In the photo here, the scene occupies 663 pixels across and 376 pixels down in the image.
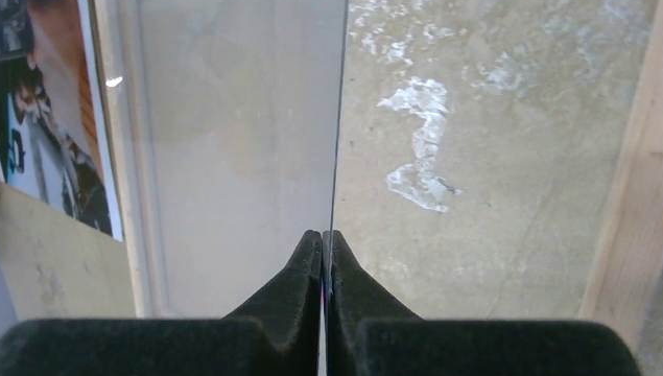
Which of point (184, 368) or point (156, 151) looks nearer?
point (184, 368)

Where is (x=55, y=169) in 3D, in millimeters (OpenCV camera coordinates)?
(-279, -18, 454)

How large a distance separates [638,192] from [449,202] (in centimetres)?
7.1

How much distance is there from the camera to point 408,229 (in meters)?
0.218

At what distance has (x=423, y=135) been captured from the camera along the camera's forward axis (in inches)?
7.94

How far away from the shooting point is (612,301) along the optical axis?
170 mm

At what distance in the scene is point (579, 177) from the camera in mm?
167

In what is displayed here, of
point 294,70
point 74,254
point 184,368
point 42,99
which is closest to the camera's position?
point 184,368

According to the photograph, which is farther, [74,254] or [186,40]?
[74,254]

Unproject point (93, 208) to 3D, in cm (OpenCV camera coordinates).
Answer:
(-22.2, 1.9, 41.8)

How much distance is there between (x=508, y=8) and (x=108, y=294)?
1.468ft

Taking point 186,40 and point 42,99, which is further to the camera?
point 42,99

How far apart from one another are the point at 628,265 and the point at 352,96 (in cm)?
13.4

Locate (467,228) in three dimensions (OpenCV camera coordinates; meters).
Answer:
(0.060, 0.018, 0.200)

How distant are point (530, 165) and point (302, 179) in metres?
0.121

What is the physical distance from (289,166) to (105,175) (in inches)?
8.48

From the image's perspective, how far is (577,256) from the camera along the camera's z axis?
0.174 meters

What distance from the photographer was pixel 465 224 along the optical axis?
7.86 inches

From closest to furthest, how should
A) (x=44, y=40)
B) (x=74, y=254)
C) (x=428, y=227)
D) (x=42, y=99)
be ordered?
(x=428, y=227) → (x=44, y=40) → (x=42, y=99) → (x=74, y=254)

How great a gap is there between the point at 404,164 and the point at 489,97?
0.049 metres

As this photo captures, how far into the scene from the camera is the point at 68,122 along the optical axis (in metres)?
0.410

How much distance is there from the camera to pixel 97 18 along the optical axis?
333 mm

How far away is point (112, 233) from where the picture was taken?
1.337 feet
